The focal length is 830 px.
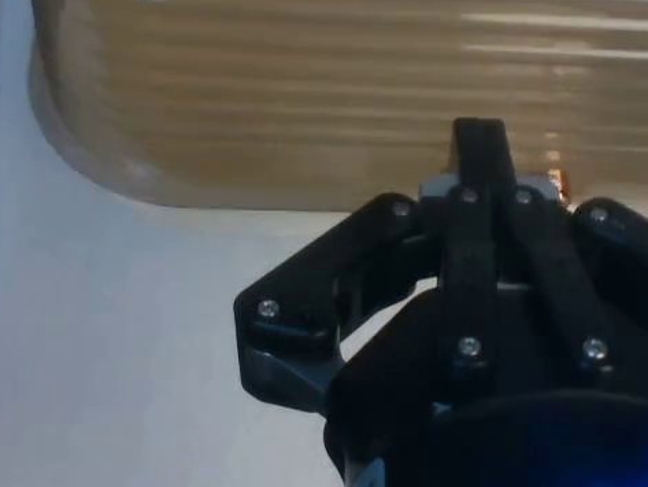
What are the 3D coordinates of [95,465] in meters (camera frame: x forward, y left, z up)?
(0.568, 0.155, -0.151)

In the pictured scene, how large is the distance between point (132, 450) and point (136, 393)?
0.043 metres

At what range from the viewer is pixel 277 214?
0.522m

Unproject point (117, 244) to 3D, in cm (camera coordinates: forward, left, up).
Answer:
(52.5, 12.8, -0.1)

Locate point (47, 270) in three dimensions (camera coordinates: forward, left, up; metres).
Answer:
(0.530, 0.173, -0.017)

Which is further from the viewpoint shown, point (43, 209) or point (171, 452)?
point (171, 452)

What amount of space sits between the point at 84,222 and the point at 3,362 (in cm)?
11.0

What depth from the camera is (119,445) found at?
563 millimetres

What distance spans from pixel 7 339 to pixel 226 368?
0.140 m

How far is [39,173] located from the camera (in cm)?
51.3

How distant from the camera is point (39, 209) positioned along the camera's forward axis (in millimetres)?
519

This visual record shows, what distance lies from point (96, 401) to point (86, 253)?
0.102 meters

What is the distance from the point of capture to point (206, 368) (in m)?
0.548

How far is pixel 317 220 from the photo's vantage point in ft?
1.705

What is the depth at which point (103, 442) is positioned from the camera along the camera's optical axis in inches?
22.15

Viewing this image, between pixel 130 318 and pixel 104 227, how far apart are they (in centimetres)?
6.2

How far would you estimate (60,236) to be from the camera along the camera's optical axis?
0.524m

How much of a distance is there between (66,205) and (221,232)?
0.094 metres

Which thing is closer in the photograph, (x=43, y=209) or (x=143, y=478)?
(x=43, y=209)

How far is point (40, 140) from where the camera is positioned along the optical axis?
0.508m
